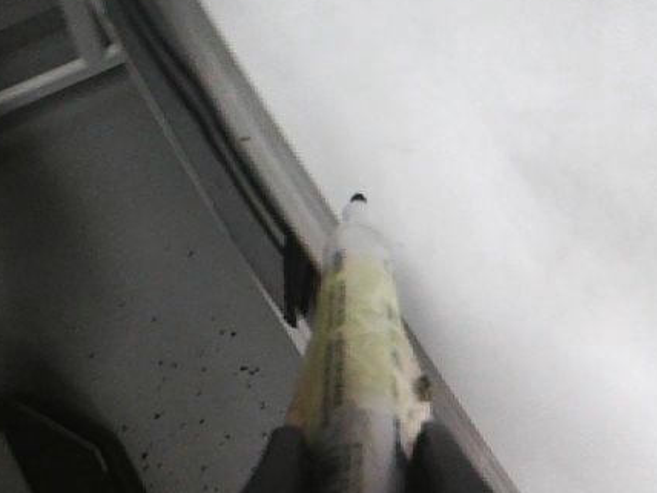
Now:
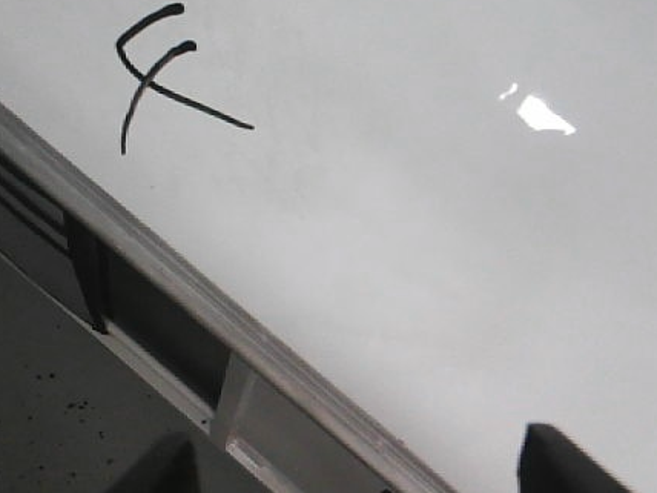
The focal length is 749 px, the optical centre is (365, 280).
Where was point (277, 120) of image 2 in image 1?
[587, 211]
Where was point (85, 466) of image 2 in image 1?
[240, 432]
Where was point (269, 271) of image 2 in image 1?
[518, 388]
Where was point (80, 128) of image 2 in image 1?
[341, 156]
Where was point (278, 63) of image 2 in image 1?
[613, 141]
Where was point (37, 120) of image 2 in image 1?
[296, 135]
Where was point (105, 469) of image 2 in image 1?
[257, 441]
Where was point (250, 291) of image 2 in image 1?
[487, 402]
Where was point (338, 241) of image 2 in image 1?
[624, 385]
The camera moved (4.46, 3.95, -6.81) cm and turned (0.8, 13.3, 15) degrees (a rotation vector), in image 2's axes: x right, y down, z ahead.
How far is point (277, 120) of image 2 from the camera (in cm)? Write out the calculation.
Same point in image 1: (587, 211)
Lens distortion: small
With the camera's turn undone = (587, 211) rotated by (-0.8, -13.3, -15) degrees = (386, 193)
Parallax in x = 386 - 277 = 109 px
Pixels from centre = 386 - 365 = 21 px
Depth = (focal length × move right - pixels from centre × move ahead) / parallax = (749 × 4.46 - 21 × (-6.81)) / 109 = (3340.54 - (-143.01)) / 109 = 3483.55 / 109 = 32.0 cm
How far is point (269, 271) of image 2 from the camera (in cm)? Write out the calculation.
Same point in image 1: (518, 388)
Lens distortion: small
With the camera's turn undone = (518, 388) rotated by (-0.8, -13.3, -15) degrees = (368, 376)
Parallax in y = 376 - 271 = 105 px
Pixels from centre = 376 - 280 = 96 px
Depth = (focal length × move down - pixels from centre × move ahead) / parallax = (749 × 3.95 - 96 × (-6.81)) / 105 = (2958.55 - (-653.76)) / 105 = 3612.31 / 105 = 34.4 cm
